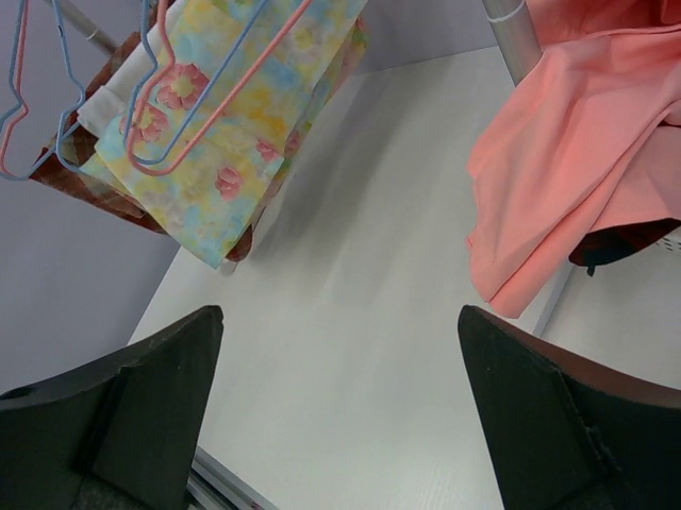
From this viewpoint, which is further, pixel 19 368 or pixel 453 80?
pixel 19 368

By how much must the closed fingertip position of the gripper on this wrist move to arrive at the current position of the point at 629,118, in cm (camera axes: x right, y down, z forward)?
(17.6, -10.6, 10.2)

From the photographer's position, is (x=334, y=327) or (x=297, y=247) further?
(x=297, y=247)

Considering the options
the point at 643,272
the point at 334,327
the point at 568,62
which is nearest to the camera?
the point at 568,62

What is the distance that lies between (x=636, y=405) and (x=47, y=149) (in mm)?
567

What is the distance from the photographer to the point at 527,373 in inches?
3.77

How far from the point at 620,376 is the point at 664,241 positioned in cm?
35.7

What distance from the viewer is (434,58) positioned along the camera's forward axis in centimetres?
69.2

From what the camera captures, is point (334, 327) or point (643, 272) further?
point (334, 327)

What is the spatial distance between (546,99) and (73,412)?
31.1cm

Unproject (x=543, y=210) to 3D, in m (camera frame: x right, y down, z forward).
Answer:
(0.131, -0.032, 0.275)

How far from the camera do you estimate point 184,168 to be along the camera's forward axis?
0.406 metres

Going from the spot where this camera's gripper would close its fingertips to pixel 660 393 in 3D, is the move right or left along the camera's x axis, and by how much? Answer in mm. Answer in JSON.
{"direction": "right", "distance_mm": 56}

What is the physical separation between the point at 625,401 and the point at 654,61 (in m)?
0.345

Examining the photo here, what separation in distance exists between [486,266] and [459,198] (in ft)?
0.818

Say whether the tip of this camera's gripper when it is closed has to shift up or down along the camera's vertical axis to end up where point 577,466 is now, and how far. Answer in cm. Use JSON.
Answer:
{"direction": "down", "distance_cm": 1.9}

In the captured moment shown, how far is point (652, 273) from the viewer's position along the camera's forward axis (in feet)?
1.226

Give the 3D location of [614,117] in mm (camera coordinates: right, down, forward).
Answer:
(168, -89, 257)

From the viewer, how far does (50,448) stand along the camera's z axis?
62 millimetres

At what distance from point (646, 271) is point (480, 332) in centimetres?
34.2

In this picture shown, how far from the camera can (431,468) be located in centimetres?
40.3

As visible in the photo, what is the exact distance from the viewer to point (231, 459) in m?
0.544

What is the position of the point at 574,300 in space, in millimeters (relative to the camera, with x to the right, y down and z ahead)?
(222, 39, 401)

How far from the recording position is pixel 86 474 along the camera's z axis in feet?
0.233

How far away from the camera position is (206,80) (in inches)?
15.77

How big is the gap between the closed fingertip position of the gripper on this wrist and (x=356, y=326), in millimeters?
387

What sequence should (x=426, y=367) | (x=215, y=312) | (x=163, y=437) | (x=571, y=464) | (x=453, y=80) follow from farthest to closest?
(x=453, y=80)
(x=426, y=367)
(x=215, y=312)
(x=163, y=437)
(x=571, y=464)
